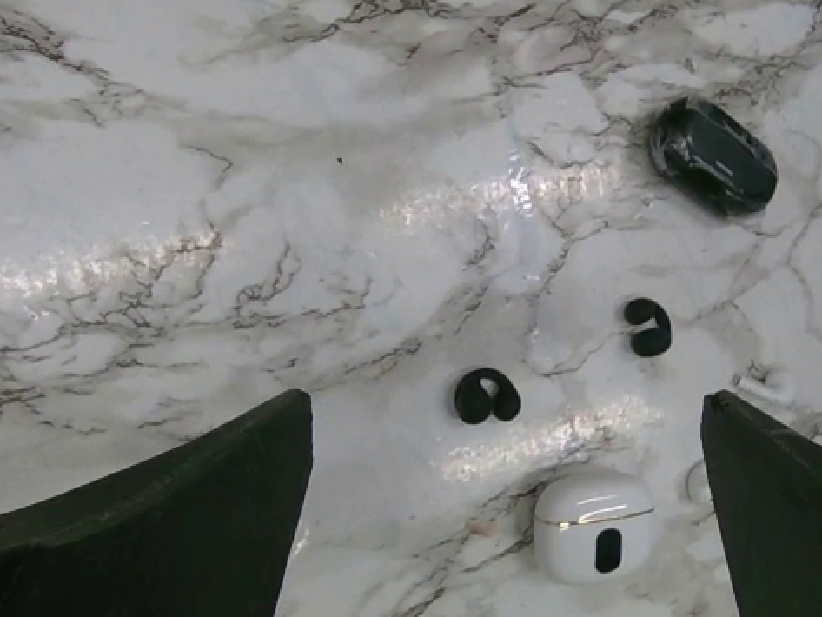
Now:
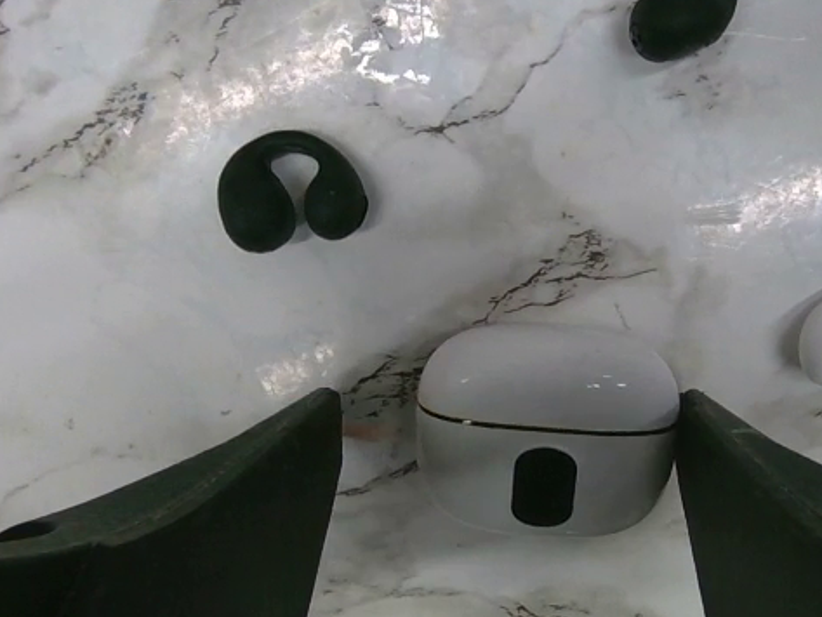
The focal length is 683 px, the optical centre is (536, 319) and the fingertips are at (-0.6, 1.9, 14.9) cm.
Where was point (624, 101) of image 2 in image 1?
[624, 371]
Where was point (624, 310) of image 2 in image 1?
[617, 466]
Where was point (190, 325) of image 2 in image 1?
[408, 463]
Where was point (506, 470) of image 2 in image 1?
[592, 544]
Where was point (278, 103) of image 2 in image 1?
[483, 355]
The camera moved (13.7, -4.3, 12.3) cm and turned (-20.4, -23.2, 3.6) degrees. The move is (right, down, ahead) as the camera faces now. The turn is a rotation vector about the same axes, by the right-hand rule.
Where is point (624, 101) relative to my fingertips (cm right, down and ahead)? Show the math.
In image 1: (624, 371)
Lens distortion: small
Without the rotation = (624, 371) rotated by (20.4, 23.2, -3.6) degrees = (949, 90)
Parallax in x = 949 − 624 = 325 px
Pixels from centre = 949 − 536 = 413 px
Depth = (focal length × move right − pixels from centre × move ahead) ÷ parallax = (683 × 13.7 − 413 × 12.3) ÷ 325 = (9357.1 − 5079.9) ÷ 325 = 4277.2 ÷ 325 = 13.2 cm
Right of the camera = (x − centre x) × depth ÷ focal length = (624 − 536) × 13.2 ÷ 683 = 1.7 cm
Down from the camera = (y − centre y) × depth ÷ focal length = (101 − 319) × 13.2 ÷ 683 = -4.2 cm
From the fingertips = (right, down, depth) − fingertips = (1.7, -4.2, 13.2) − (-0.6, 1.9, 14.9) = (2.3, -6.1, -1.7) cm
Between the fingers? no
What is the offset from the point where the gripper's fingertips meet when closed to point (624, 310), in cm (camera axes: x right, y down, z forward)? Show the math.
In image 1: (617, 466)
Lens distortion: small
Without the rotation = (617, 466) rotated by (20.4, 23.2, -3.6) degrees = (932, 204)
Parallax in x = 932 − 624 = 308 px
Pixels from centre = 932 − 536 = 396 px
Depth = (focal length × move right − pixels from centre × move ahead) ÷ parallax = (683 × 13.7 − 396 × 12.3) ÷ 308 = (9357.1 − 4870.8) ÷ 308 = 4486.3 ÷ 308 = 14.6 cm
Right of the camera = (x − centre x) × depth ÷ focal length = (624 − 536) × 14.6 ÷ 683 = 1.9 cm
Down from the camera = (y − centre y) × depth ÷ focal length = (310 − 319) × 14.6 ÷ 683 = -0.2 cm
From the fingertips = (right, down, depth) − fingertips = (1.9, -0.2, 14.6) − (-0.6, 1.9, 14.9) = (2.5, -2.1, -0.3) cm
Between the fingers? maybe
